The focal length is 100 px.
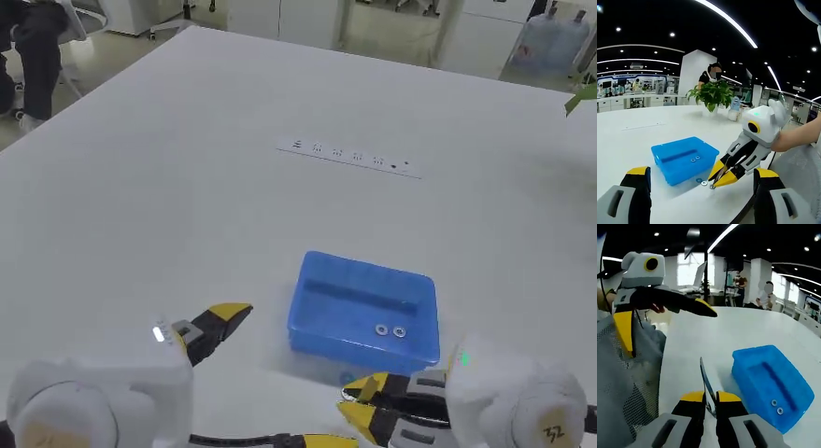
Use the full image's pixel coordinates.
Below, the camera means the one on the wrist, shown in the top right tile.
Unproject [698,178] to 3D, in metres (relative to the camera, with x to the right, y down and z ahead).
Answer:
(-0.026, 0.175, 0.217)

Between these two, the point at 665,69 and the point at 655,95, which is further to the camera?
the point at 665,69

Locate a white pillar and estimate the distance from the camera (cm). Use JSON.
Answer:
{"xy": [693, 74], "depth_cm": 281.5}

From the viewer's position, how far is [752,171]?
5.78 inches

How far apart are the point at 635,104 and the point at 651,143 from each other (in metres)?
4.575

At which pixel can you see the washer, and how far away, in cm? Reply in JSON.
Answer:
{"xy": [703, 183], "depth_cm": 20.2}

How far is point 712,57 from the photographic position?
3.048 m

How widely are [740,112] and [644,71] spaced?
5.727 m

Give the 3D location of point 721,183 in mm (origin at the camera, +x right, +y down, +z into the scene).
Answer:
(26, 132, 146)

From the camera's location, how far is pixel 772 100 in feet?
0.520

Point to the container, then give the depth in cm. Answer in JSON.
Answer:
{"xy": [681, 164], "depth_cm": 25.6}

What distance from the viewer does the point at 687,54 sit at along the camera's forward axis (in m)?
3.066

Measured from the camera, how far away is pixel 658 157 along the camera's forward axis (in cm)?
19.8

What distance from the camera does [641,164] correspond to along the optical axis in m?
0.214

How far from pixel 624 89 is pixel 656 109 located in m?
4.609

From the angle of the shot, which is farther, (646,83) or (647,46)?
(646,83)

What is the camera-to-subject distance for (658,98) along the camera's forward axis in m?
2.450

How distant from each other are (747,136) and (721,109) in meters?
1.152

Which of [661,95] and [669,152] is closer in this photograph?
[669,152]

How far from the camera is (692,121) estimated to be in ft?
2.264

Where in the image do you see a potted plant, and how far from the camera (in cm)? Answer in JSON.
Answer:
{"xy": [711, 93], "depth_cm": 71.9}
